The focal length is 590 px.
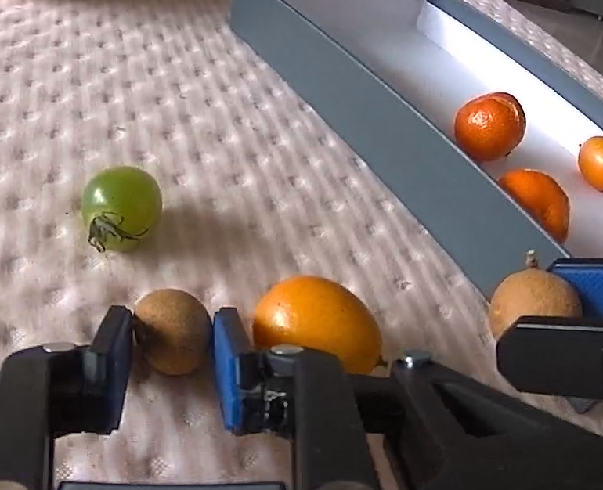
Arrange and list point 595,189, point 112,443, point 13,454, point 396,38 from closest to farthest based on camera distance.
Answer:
point 13,454 → point 112,443 → point 595,189 → point 396,38

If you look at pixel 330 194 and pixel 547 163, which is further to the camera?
pixel 547 163

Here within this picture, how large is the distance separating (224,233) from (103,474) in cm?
10.4

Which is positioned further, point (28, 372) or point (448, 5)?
point (448, 5)

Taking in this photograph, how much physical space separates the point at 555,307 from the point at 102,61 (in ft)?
0.828

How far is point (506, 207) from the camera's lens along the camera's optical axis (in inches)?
8.24

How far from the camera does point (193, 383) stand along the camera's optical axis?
16.6 cm

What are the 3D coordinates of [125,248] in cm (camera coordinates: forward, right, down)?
(19.4, -6.0, 0.2)

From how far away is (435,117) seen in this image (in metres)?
0.329

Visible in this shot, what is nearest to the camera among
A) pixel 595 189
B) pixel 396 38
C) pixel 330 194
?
pixel 330 194

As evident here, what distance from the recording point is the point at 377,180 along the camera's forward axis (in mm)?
270

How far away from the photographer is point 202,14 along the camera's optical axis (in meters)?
0.363

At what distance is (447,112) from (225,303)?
20.8cm

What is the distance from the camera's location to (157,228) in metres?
0.209

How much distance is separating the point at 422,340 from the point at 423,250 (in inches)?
1.87

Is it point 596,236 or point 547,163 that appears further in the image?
point 547,163

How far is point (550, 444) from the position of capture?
0.238 ft

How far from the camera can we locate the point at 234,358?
0.393ft

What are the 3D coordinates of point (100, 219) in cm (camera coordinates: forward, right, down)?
(18.0, -6.4, -0.8)

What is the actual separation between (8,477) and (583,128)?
1.213 feet

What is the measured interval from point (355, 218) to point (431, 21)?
0.254m

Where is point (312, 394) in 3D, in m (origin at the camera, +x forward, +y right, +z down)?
(0.096, 0.003, 0.025)

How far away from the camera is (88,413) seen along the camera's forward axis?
0.106 meters
